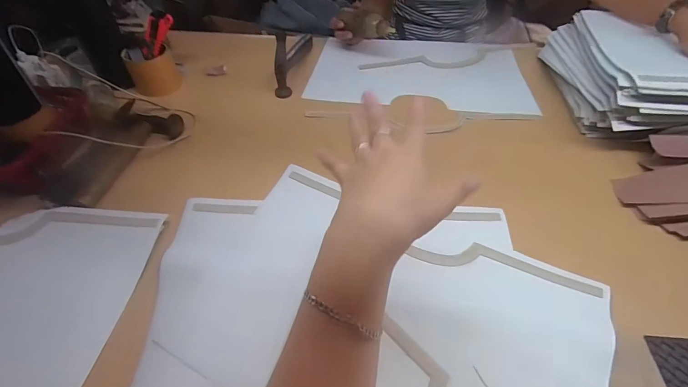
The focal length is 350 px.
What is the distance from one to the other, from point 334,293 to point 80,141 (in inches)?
19.98

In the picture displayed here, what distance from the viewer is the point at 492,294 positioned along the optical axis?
1.373 ft

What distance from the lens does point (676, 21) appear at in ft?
1.86

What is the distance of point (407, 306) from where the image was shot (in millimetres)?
416

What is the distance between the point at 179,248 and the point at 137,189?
0.17m

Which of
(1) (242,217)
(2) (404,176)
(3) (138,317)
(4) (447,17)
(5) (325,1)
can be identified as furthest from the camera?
(5) (325,1)

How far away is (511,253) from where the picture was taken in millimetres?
451

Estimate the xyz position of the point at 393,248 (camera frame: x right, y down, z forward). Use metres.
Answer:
(0.033, 0.037, 0.232)

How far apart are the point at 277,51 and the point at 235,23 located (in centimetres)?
74.5

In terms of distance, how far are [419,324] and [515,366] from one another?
4.07 inches

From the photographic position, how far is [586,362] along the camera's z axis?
34.9cm

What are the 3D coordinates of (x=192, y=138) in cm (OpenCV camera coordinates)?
(-26.3, -9.6, 60.7)

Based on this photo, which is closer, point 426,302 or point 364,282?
point 364,282

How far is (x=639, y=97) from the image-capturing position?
1.629ft

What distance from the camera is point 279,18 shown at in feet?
4.01

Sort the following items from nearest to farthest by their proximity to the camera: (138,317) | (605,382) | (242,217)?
(605,382)
(138,317)
(242,217)

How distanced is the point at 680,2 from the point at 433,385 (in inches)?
28.78

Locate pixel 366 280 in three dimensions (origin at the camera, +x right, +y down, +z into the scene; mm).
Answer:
(15, 55, 223)

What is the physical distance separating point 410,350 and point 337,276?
180 millimetres

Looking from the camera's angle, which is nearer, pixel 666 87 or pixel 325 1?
pixel 666 87

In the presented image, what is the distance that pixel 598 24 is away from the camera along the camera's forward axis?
0.63 metres

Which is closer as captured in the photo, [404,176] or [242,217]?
[404,176]

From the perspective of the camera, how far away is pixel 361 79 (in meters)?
0.74
